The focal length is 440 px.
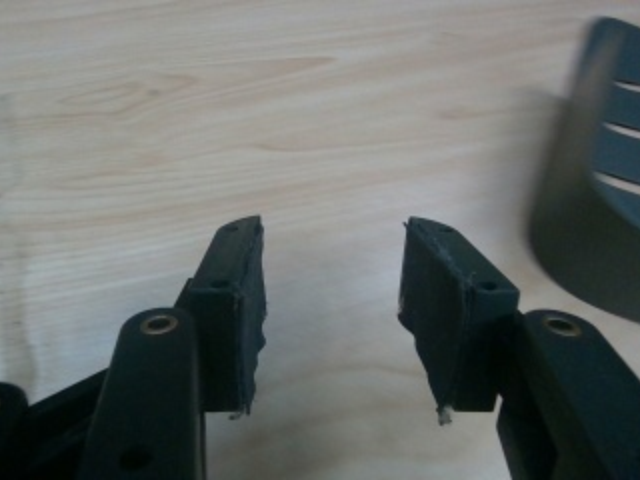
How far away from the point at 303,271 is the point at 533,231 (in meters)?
0.095

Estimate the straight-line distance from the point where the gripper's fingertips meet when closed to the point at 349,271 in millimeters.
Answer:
49

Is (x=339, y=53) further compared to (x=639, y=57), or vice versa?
(x=639, y=57)

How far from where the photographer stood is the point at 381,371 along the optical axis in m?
0.141

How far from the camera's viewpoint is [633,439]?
5.3cm

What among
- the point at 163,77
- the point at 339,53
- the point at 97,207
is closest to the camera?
the point at 97,207

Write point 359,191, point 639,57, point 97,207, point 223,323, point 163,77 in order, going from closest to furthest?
point 223,323, point 97,207, point 359,191, point 163,77, point 639,57

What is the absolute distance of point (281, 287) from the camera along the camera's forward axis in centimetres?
15.2

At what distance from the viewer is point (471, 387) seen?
8.1 centimetres

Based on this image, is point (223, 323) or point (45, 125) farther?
point (45, 125)

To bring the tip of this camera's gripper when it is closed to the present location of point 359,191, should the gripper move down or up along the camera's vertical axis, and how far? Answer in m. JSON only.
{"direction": "up", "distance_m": 0.022}

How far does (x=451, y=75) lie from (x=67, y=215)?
19.7 centimetres

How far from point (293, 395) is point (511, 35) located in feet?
0.807

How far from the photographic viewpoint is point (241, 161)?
7.10 inches

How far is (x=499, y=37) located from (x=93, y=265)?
0.823ft

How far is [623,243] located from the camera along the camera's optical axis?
14.3 centimetres

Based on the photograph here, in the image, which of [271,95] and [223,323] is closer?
[223,323]

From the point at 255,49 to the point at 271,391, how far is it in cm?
17.2

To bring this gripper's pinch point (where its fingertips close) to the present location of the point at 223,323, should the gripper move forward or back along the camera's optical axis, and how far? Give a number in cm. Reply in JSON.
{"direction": "back", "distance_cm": 3.6}

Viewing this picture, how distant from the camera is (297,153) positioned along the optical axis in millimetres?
187

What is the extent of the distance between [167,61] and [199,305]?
17.5cm

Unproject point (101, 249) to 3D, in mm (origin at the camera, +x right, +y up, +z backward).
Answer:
(-78, -3, -149)

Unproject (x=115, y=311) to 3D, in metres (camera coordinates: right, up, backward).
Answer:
(-0.067, -0.023, -0.138)

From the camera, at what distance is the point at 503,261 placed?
0.172 m

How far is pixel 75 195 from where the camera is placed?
0.160m

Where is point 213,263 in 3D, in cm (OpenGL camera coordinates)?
(-2.1, -0.5, -8.4)

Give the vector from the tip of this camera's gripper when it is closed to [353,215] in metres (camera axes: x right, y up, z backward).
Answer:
(0.010, 0.012, -0.061)
